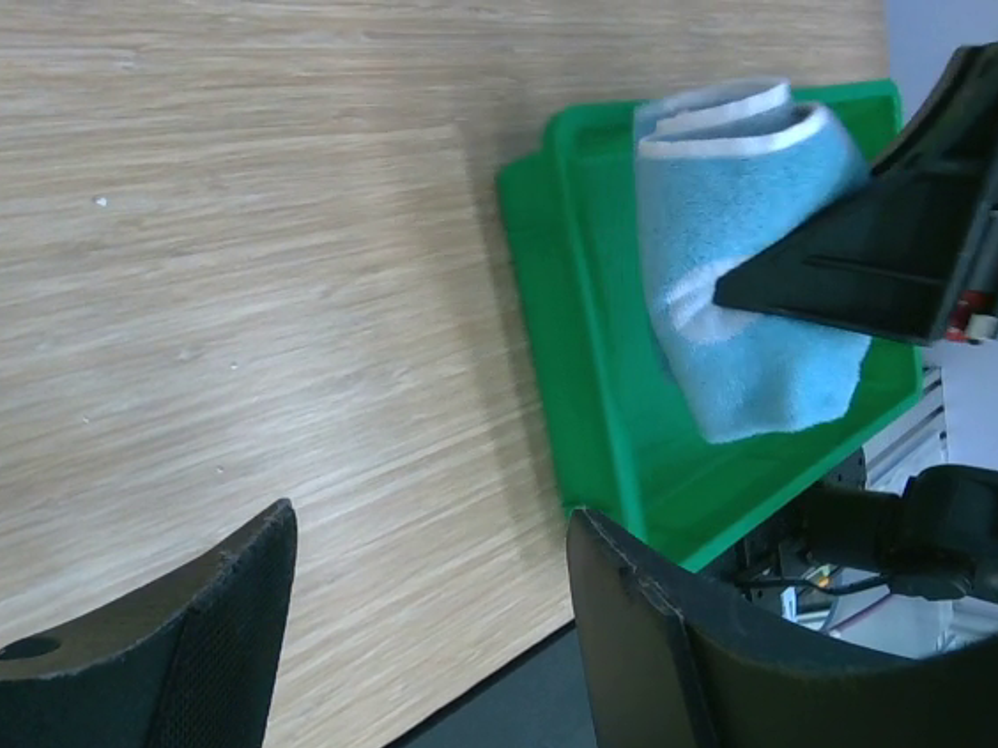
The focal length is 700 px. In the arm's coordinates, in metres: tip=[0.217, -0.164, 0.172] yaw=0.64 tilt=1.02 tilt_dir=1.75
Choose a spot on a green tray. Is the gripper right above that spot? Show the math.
Green tray: pixel (625, 473)
Going straight down, the gripper lands at: (206, 470)
Error right in the image ≈ 0.193 m
Error up in the image ≈ -0.005 m
Image right, in the arm's axes = (cos(yaw), sin(yaw)) = (cos(0.64), sin(0.64)) = (0.802, 0.597)
Image up, in the arm's axes = (-sin(yaw), cos(yaw)) = (-0.597, 0.802)
Move = error right × image right + error up × image up = 0.193 × (0.802, 0.597) + (-0.005) × (-0.597, 0.802) = (0.158, 0.111) m
Goal = tip + move = (0.217, -0.164) + (0.158, 0.111) = (0.375, -0.053) m
Distance to move = √(0.158² + 0.111²) = 0.193 m
Lined up (within 0.02 m)? 0.193 ≥ 0.02, so no
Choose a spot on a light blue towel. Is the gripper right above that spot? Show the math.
Light blue towel: pixel (740, 160)
Going straight down, the gripper lands at: (206, 470)
Error right in the image ≈ 0.158 m
Error up in the image ≈ 0.120 m
Image right, in the arm's axes = (cos(yaw), sin(yaw)) = (cos(0.64), sin(0.64)) = (0.802, 0.597)
Image up, in the arm's axes = (-sin(yaw), cos(yaw)) = (-0.597, 0.802)
Move = error right × image right + error up × image up = 0.158 × (0.802, 0.597) + 0.120 × (-0.597, 0.802) = (0.055, 0.191) m
Goal = tip + move = (0.217, -0.164) + (0.055, 0.191) = (0.272, 0.027) m
Distance to move = √(0.055² + 0.191²) = 0.199 m
Lined up (within 0.02 m)? 0.199 ≥ 0.02, so no
